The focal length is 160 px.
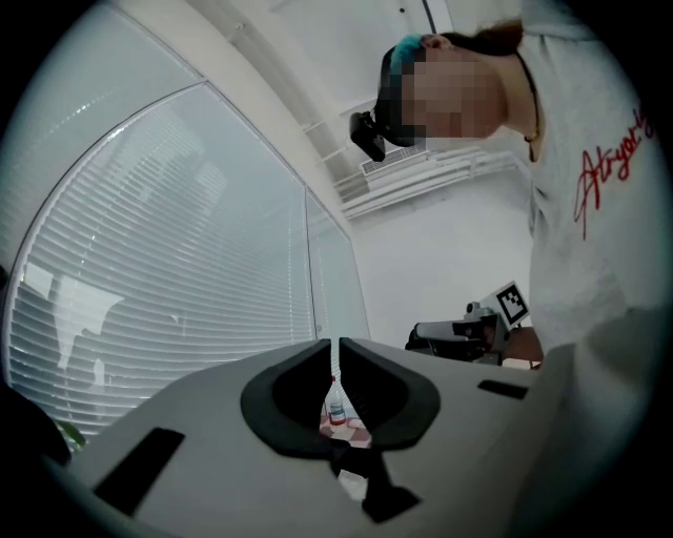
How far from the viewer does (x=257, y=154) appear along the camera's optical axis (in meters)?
0.79

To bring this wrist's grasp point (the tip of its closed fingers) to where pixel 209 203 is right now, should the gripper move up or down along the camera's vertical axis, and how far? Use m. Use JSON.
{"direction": "up", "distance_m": 0.289}

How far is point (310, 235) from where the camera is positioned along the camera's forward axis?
1.15 meters

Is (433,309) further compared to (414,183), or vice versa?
(414,183)

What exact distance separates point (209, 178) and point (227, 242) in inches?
10.98

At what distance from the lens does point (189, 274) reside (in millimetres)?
362

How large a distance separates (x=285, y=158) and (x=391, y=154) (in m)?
1.33

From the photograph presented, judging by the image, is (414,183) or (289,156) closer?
(289,156)

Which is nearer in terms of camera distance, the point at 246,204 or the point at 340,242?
the point at 246,204

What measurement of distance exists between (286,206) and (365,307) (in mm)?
1517

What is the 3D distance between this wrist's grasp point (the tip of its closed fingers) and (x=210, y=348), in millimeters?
479

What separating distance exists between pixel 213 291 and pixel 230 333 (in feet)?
0.47

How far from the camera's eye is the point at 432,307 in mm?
1671

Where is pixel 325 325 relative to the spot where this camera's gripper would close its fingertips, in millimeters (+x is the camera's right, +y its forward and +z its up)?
(-82, 860, -316)

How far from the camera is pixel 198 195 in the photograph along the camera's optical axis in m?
0.42

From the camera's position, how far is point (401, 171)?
181.7cm

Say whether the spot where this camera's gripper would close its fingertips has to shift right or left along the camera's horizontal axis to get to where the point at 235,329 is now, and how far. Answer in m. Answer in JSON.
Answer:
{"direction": "left", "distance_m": 0.344}

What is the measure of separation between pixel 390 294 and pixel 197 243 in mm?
1925

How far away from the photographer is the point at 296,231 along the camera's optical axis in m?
0.99

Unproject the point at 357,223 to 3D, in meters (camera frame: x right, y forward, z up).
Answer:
(0.331, 2.564, 0.733)

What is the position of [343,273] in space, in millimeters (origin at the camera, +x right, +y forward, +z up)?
(61, 1545, -64)

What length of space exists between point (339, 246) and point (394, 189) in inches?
47.21

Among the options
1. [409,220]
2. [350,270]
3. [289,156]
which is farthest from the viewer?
[409,220]

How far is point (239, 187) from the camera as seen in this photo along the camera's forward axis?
61.9 centimetres

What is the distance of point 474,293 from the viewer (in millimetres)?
1507

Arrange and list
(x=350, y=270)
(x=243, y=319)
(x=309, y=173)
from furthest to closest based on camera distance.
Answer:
(x=350, y=270) > (x=309, y=173) > (x=243, y=319)

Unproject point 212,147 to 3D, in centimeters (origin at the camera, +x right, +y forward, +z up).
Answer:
(-54.8, 49.0, 53.0)
